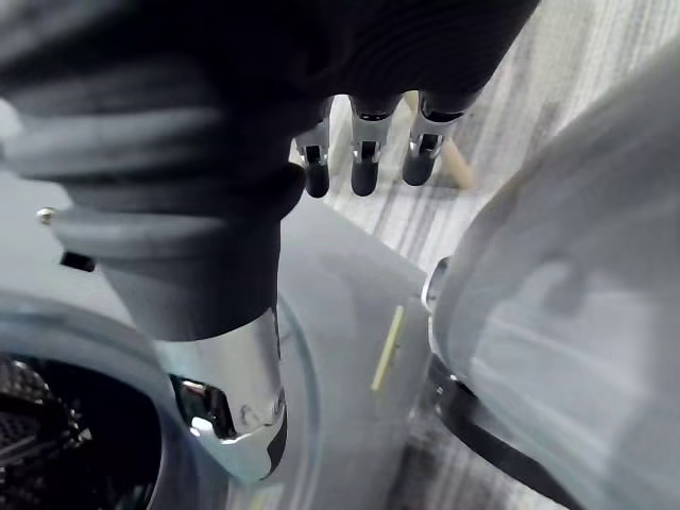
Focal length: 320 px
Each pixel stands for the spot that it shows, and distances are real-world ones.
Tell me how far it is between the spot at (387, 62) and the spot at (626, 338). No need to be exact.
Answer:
12 centimetres
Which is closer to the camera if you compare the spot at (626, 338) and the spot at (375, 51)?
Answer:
the spot at (375, 51)
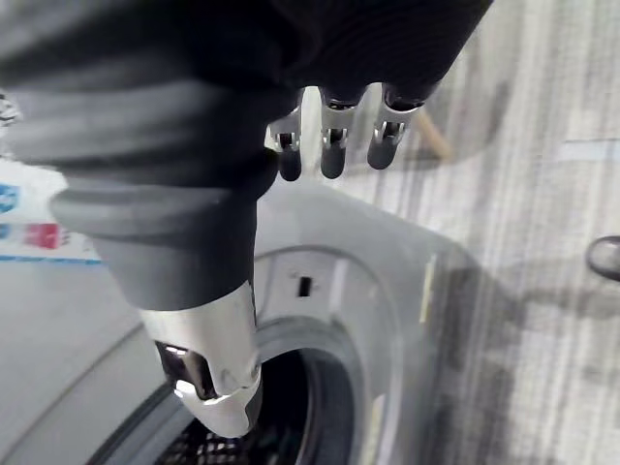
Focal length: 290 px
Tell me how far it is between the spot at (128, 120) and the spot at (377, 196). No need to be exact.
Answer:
71 centimetres
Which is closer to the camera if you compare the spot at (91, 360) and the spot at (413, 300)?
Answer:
the spot at (91, 360)
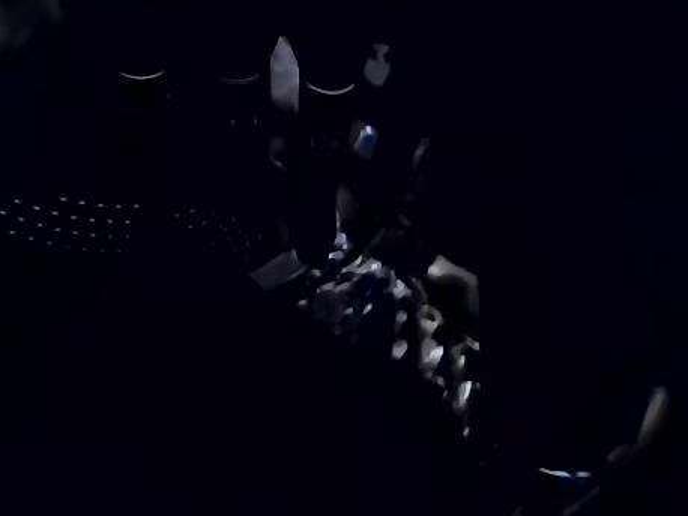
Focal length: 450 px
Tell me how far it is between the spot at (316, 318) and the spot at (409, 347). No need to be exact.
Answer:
2 centimetres
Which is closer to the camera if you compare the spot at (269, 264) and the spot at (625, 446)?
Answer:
the spot at (625, 446)
